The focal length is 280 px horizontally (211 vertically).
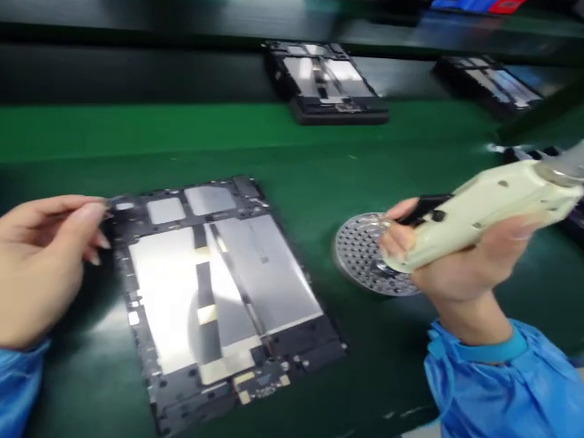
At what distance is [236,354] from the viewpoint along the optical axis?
23.2 cm

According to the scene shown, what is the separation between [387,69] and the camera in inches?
22.99

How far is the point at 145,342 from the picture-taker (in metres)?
0.22

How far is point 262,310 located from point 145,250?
12.4 centimetres

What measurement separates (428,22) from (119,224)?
1.06 meters

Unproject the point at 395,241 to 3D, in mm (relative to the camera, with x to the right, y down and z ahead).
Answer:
(78, 22, 222)

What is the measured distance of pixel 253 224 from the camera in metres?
0.29

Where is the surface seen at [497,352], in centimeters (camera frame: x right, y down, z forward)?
(14.9, 12.7, 22.7)

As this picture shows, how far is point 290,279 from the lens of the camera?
268mm

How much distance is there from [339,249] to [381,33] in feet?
2.90

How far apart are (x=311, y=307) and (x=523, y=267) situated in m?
0.28

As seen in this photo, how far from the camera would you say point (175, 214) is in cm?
27.4

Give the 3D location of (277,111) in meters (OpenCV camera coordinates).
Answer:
(-0.024, -0.222, 0.418)

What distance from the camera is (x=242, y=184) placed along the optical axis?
0.993 feet

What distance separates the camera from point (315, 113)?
1.325ft

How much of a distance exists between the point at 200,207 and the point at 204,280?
3.60 inches

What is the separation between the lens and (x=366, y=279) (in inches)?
11.90
